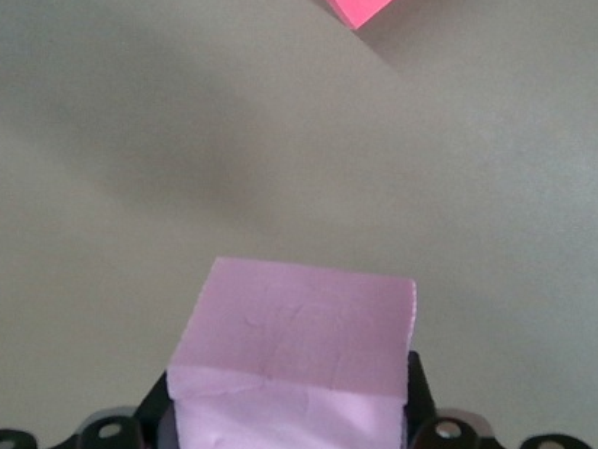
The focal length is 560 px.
quick q: the pink block at (291,390) under 300 mm from the cam?
A: Yes B: No
A
What is the true 3D distance from pixel (250,0) to pixel (93,384)?
A: 1105 mm B: 249 mm C: 524 mm D: 118 mm
B
Which one is closer up, pixel (441,266) or pixel (250,0)?
A: pixel (441,266) B: pixel (250,0)
B
For the log: distance between the pink block at (291,390) and pixel (441,266)?
A: 626 mm B: 123 mm C: 212 mm D: 364 mm
C
Estimate depth: pixel (571,225).
A: 312 mm B: 564 mm
A
Camera distance of pixel (9,51)?
A: 1257 mm B: 295 mm C: 775 mm D: 478 mm
B
